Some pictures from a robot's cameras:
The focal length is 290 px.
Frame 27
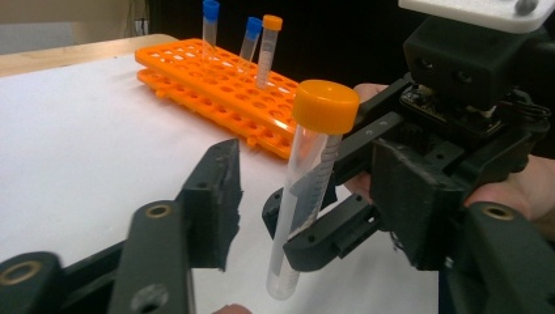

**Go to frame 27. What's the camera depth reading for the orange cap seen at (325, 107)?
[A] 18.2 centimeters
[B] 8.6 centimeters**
B

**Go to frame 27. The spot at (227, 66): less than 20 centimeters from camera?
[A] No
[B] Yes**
A

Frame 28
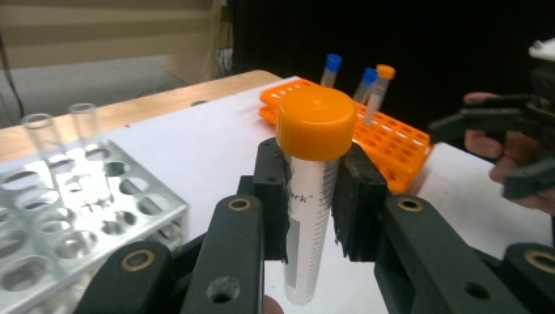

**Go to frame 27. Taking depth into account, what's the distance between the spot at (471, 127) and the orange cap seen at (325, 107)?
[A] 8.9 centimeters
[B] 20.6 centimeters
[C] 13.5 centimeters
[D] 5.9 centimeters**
A

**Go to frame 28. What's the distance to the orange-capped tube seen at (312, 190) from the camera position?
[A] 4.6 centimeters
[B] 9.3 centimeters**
B

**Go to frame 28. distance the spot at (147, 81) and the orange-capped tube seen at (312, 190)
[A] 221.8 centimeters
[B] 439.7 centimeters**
A

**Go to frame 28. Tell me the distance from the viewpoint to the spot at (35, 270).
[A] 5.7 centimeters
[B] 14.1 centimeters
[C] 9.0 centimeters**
B

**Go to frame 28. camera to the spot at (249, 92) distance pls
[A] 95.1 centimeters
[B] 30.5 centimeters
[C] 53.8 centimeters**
C

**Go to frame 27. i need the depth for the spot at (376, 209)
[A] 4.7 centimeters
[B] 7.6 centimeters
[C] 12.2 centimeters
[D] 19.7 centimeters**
C

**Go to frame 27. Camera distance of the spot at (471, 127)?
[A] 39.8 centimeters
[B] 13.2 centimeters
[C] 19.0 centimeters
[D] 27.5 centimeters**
B

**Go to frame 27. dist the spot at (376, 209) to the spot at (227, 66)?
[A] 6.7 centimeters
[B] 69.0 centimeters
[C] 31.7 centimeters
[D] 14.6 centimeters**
C

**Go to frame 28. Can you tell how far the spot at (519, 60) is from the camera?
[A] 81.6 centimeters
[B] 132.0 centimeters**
A

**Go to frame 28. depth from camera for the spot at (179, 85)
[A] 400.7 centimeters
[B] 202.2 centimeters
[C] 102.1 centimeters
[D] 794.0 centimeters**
B

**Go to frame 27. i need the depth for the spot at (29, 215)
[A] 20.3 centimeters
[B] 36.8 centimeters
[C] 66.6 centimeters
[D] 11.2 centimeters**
A

